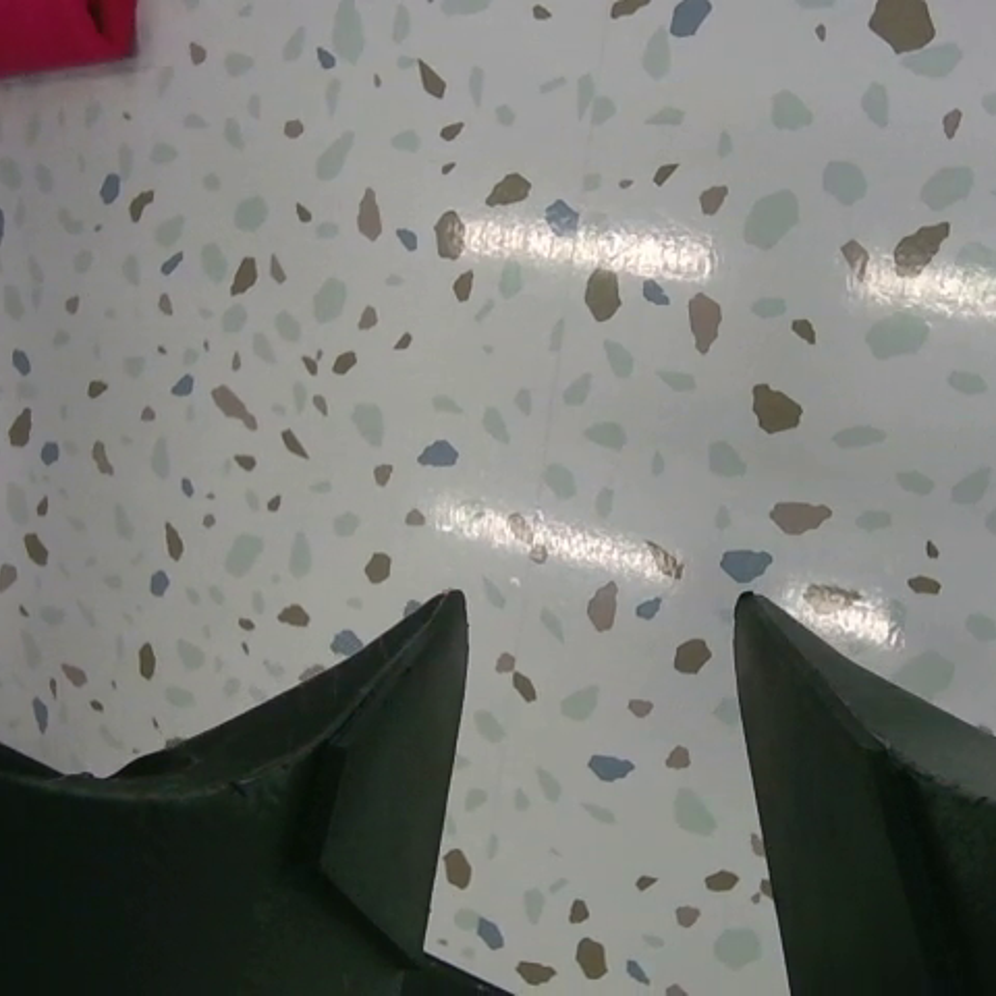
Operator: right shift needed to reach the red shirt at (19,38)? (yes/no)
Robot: No.
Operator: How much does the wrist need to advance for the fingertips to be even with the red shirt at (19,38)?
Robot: Approximately 0.335 m.
